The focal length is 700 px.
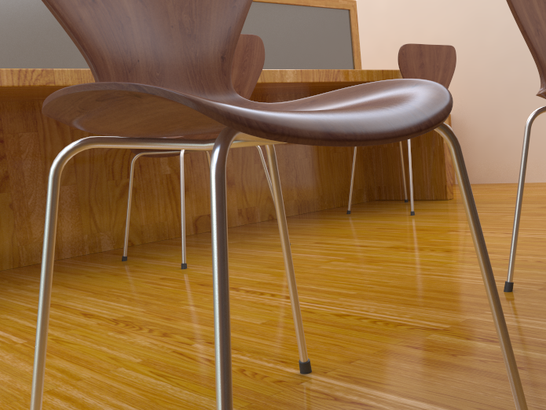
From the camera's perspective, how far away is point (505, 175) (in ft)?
12.6

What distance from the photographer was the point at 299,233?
2.58 meters

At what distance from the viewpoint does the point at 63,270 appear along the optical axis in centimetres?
225

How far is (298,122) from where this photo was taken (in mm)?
553

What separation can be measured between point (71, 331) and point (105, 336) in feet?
0.35

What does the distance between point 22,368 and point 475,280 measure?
929 mm

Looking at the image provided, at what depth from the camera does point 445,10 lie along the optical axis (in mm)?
4007

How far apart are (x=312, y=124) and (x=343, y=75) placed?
228 cm

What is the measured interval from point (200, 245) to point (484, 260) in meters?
1.85

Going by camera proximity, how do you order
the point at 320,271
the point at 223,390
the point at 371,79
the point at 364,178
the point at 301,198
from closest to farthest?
the point at 223,390, the point at 320,271, the point at 371,79, the point at 301,198, the point at 364,178

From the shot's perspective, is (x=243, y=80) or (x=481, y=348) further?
(x=243, y=80)

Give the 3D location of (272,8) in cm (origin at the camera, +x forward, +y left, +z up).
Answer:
(319, 0, 90)

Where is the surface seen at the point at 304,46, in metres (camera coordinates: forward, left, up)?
(3.32, -0.15, 0.76)

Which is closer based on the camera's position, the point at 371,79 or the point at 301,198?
the point at 371,79

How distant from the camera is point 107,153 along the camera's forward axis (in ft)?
8.59

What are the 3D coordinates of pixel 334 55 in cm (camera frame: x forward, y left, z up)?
(345, -30, 74)

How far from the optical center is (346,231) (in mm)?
2502

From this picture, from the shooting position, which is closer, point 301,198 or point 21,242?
point 21,242

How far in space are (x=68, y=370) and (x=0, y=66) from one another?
61.9 inches

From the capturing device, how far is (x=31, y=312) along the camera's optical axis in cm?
165

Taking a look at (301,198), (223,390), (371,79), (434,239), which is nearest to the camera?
(223,390)

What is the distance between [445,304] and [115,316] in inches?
27.6

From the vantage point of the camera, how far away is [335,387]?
0.95 metres
